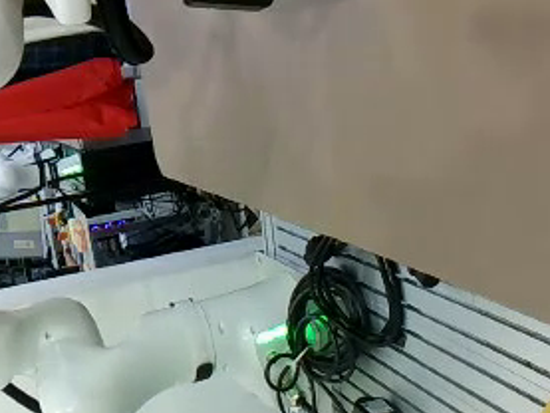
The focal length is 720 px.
Report the point-to-point distance between point 88,410 and point 372,271. In centimeters, please. Digits only.
39.6

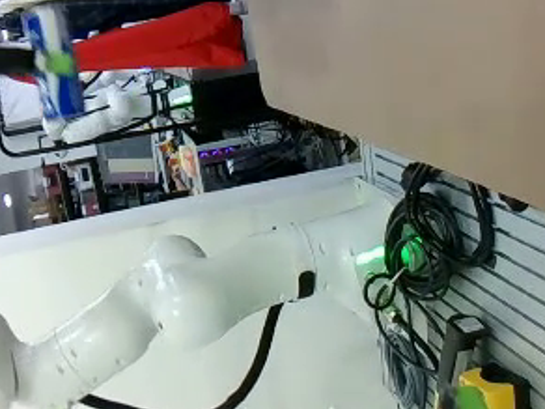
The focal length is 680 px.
Report the point-to-point distance between point 21,380 and point 277,86. In centimeters, please. Digits only.
57.3

